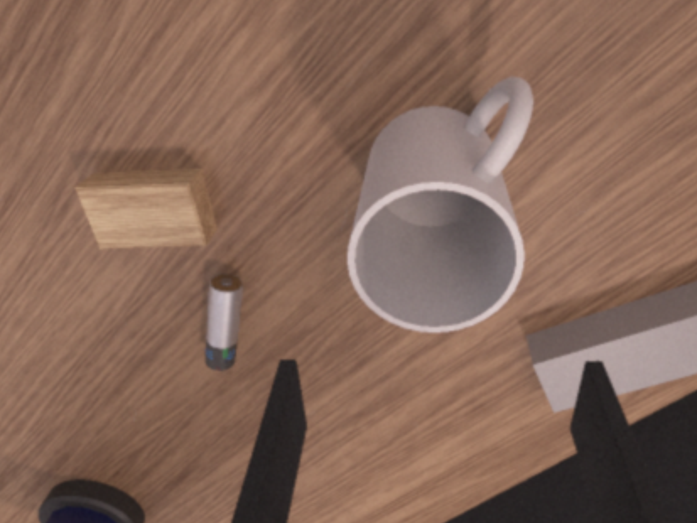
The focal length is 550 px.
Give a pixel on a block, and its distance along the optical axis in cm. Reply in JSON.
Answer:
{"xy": [147, 208], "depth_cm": 32.6}

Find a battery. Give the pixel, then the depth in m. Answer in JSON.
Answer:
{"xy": [223, 321], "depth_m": 0.367}

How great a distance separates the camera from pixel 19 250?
0.382 metres

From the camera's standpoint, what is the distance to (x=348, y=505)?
1.620 feet

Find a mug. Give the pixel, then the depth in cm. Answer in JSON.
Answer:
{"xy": [441, 233], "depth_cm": 32.1}

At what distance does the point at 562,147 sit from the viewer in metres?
0.299

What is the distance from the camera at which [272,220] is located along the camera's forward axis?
346 millimetres

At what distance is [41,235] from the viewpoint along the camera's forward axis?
14.70 inches

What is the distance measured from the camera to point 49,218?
366 millimetres

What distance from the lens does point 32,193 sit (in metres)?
0.357

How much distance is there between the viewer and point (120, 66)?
12.14 inches
